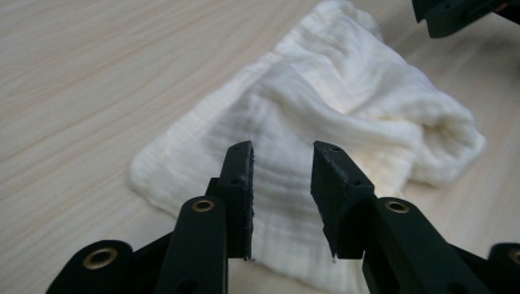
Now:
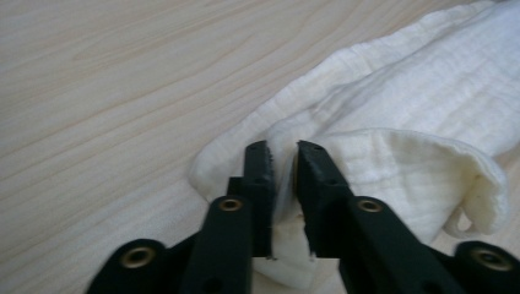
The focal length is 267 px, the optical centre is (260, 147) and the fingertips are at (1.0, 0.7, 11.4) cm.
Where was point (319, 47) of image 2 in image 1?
[235, 63]
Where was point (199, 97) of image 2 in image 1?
[130, 117]
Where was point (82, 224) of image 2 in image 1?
[30, 239]
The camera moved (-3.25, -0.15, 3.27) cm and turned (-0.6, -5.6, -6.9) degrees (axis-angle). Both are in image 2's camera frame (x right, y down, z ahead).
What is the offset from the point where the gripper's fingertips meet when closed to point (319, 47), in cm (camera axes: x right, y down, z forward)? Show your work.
In image 1: (235, 63)
Lens distortion: small
Corrected for the turn = (235, 63) rotated by (0.6, 5.6, 6.9) degrees = (272, 59)
Shift in x = 272 − 319 = -47 px
Pixels from centre = 272 − 260 = 12 px
Depth = (focal length × move right − pixels from centre × move ahead) ÷ shift = (267 × (-3.25) − 12 × 3.27) ÷ (-47) = (-867.75 − 39.24) ÷ (-47) = -906.99 ÷ (-47) = 19.3 cm
Right of the camera = (x − centre x) × depth ÷ focal length = (319 − 260) × 19.3 ÷ 267 = 4.3 cm
Down from the camera = (y − centre y) × depth ÷ focal length = (47 − 147) × 19.3 ÷ 267 = -7.2 cm
From the fingertips = (right, down, depth) − fingertips = (4.3, -7.2, 19.3) − (1.0, 0.7, 11.4) = (3.3, -7.9, 7.9) cm
Would the fingertips close on that exact spot? no
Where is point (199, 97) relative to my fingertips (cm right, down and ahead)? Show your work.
In image 1: (130, 117)
Lens distortion: small
Corrected for the turn = (130, 117) rotated by (0.6, 5.6, 6.9) degrees = (165, 102)
Shift in x = 165 − 199 = -34 px
Pixels from centre = 165 − 260 = -95 px
Depth = (focal length × move right − pixels from centre × move ahead) ÷ shift = (267 × (-3.25) − (-95) × 3.27) ÷ (-34) = (-867.75 − (-310.65)) ÷ (-34) = -557.1 ÷ (-34) = 16.4 cm
Right of the camera = (x − centre x) × depth ÷ focal length = (199 − 260) × 16.4 ÷ 267 = -3.7 cm
Down from the camera = (y − centre y) × depth ÷ focal length = (97 − 147) × 16.4 ÷ 267 = -3.1 cm
From the fingertips = (right, down, depth) − fingertips = (-3.7, -3.1, 16.4) − (1.0, 0.7, 11.4) = (-4.7, -3.8, 5.0) cm
Would the fingertips close on that exact spot? no
